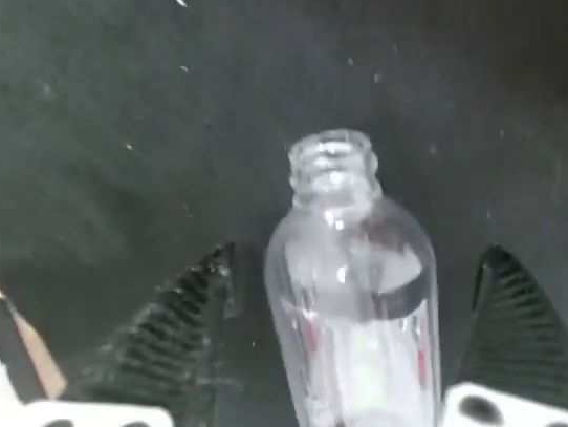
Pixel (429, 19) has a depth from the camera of 110 millimeters.
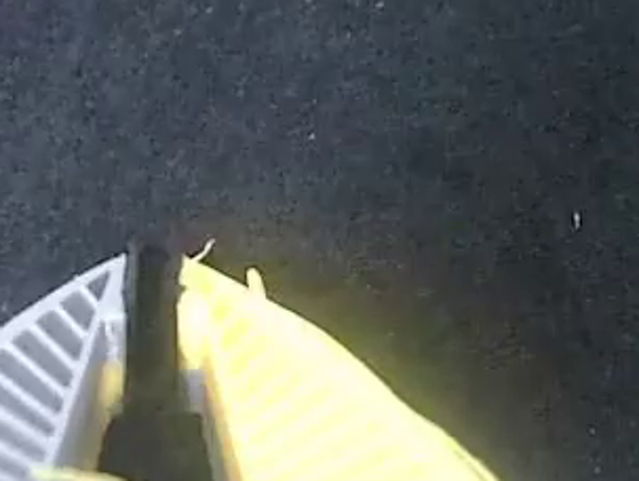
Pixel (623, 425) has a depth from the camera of 144 millimeters.
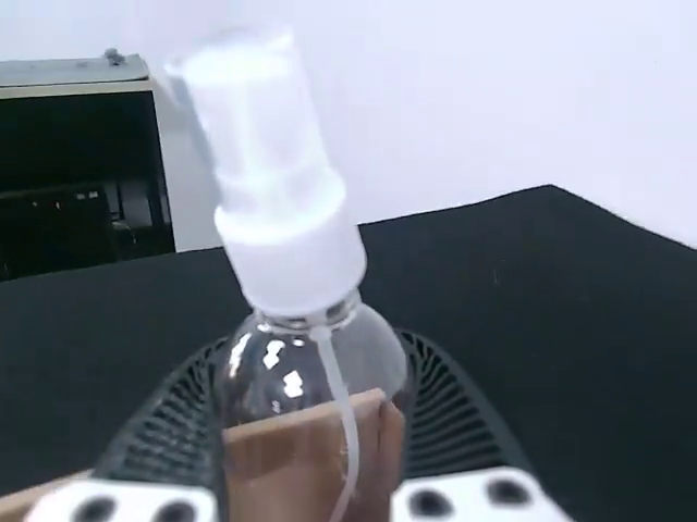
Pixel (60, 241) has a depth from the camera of 1620 millimeters.
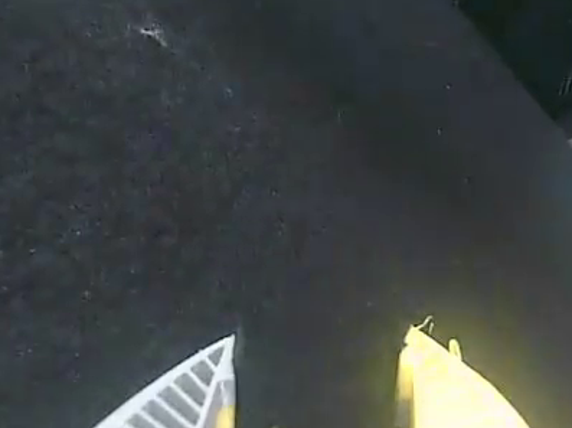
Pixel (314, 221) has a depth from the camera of 251 millimeters.
